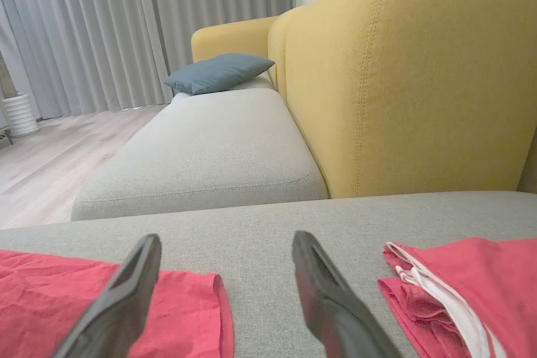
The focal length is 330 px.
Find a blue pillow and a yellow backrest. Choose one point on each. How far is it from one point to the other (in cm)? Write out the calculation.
Blue pillow: pixel (214, 75), depth ≈ 166.1 cm
Yellow backrest: pixel (421, 48), depth ≈ 46.4 cm
Difference across the image ≈ 58.1 cm
Depth difference = 166.1 - 46.4 = 119.7 cm
Straight-line distance = sqrt(difference across the image^2 + depth difference^2) = sqrt(58.1^2 + 119.7^2) = 133.1 cm
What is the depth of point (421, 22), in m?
0.451
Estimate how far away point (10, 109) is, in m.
3.088
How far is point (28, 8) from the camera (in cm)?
341.6
